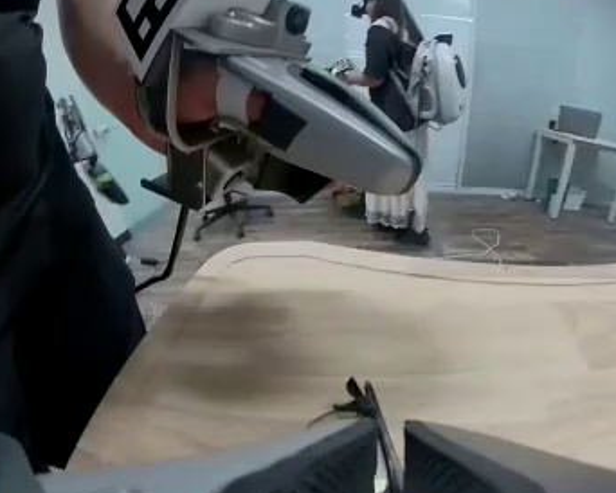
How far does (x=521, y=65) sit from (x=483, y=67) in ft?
1.26

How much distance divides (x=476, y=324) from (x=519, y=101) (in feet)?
9.86

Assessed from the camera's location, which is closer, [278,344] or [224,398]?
[224,398]

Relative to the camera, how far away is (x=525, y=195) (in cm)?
228.9

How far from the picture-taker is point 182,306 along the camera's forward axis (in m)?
0.26

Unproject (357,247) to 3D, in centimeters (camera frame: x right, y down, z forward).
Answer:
(33.0, 0.2, 183.3)

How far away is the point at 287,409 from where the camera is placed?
0.15 metres

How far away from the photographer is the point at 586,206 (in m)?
1.97

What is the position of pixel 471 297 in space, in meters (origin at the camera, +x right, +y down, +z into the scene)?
(0.139, 0.043, 0.203)

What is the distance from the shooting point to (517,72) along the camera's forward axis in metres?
1.90

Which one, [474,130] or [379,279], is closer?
[379,279]

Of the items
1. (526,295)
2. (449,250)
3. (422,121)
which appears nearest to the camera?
(526,295)

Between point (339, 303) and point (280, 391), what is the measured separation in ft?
0.30

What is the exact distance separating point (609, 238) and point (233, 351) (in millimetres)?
2957

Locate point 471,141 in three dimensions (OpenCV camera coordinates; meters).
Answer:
(1.546, -1.114, 2.334)

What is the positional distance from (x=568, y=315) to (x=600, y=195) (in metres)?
3.39

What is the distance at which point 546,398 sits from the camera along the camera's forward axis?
10.7 cm

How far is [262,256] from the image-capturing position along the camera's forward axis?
32.6 centimetres

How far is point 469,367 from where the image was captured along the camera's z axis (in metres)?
0.14

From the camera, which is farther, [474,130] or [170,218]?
[170,218]

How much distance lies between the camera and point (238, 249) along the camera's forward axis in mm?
352

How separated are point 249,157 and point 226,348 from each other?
0.14m

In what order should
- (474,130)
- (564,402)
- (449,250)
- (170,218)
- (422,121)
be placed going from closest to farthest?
1. (564,402)
2. (422,121)
3. (449,250)
4. (474,130)
5. (170,218)
